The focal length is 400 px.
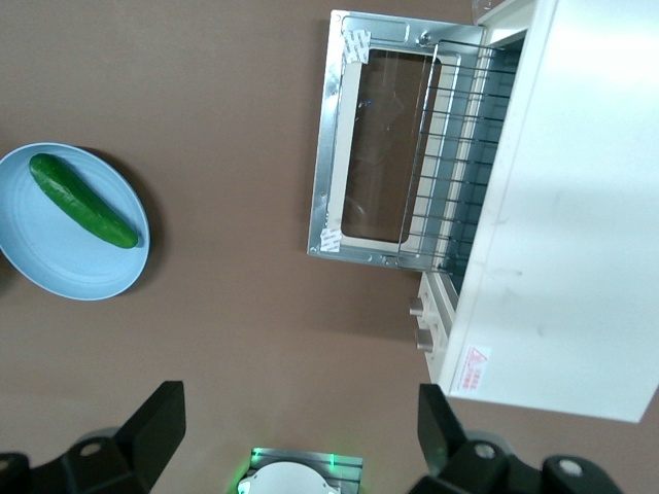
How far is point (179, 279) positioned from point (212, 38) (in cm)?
32.9

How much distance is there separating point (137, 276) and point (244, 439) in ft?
1.153

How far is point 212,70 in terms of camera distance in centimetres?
48.0

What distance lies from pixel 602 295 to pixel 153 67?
1.776 feet

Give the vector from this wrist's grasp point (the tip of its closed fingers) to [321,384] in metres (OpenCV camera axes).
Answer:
(-0.010, 0.169, 0.489)

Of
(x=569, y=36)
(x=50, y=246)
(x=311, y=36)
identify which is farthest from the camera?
(x=50, y=246)

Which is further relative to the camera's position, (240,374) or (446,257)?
(240,374)

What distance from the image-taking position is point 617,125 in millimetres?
288

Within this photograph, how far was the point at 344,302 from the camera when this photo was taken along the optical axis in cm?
58.9

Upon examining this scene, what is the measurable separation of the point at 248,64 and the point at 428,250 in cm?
31.9

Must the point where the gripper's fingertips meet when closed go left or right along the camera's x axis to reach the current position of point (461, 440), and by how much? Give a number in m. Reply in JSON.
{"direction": "right", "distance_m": 0.042}

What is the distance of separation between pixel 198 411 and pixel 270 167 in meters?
0.442

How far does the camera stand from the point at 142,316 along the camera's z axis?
0.612 meters

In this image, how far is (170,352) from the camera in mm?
634

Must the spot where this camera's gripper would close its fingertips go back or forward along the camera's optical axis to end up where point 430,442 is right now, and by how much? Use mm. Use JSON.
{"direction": "back", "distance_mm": 37}

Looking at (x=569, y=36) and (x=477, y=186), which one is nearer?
(x=569, y=36)

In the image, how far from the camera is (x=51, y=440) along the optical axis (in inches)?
28.24

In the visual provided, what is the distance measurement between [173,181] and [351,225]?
248mm

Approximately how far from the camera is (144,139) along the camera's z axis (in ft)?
1.684

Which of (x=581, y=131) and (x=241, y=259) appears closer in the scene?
(x=581, y=131)

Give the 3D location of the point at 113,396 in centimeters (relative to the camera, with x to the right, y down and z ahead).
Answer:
(-37.7, 25.6, 67.3)

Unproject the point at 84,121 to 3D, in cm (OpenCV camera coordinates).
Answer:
(-32.2, -16.3, 50.8)

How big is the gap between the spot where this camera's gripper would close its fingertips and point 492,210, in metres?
0.228

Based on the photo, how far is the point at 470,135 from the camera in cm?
45.9

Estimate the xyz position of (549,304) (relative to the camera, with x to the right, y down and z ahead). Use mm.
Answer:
(188, 49, 344)

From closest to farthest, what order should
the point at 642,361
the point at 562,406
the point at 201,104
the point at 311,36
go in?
the point at 642,361
the point at 562,406
the point at 311,36
the point at 201,104

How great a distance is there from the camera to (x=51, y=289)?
0.574 m
